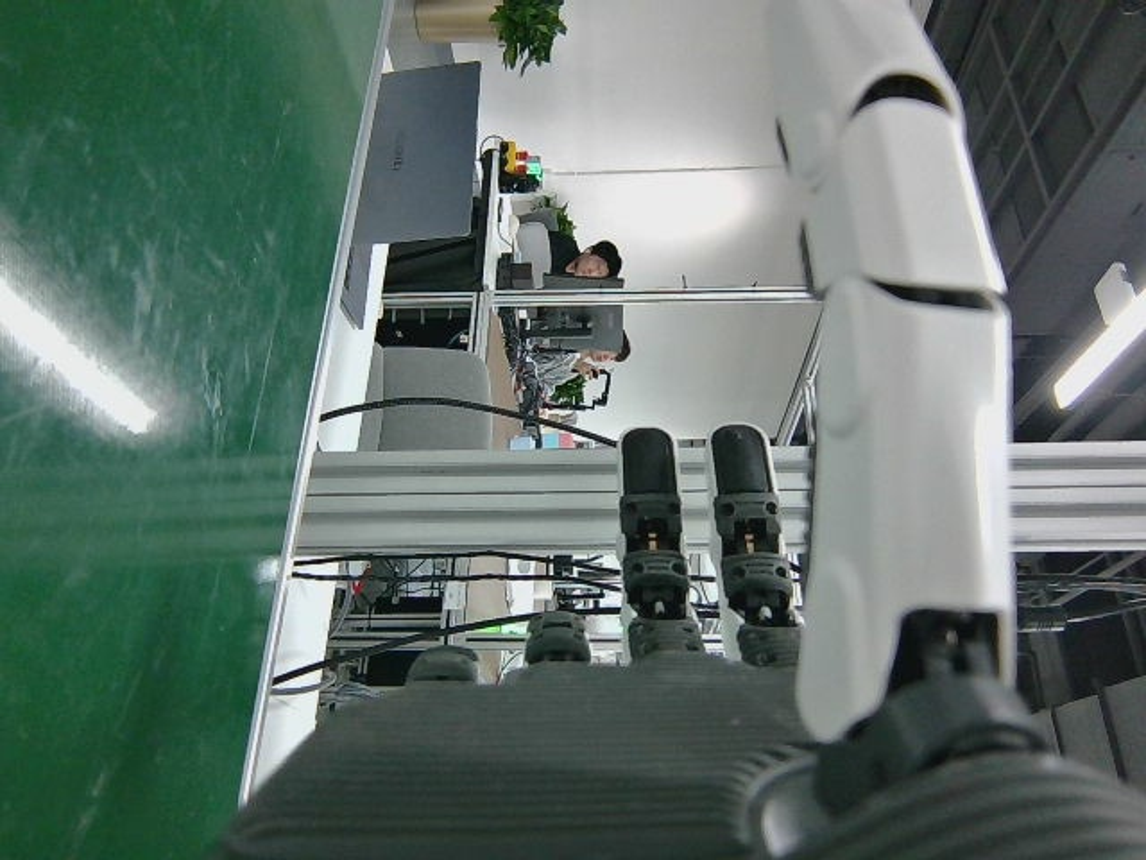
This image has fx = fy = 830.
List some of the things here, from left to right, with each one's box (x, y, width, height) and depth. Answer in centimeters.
1. white ceiling light: [0, 276, 156, 158], 19.1 cm
2. aluminum profile beam: [297, 443, 849, 112], 48.9 cm
3. gray laptop: [342, 63, 138, 265], 118.1 cm

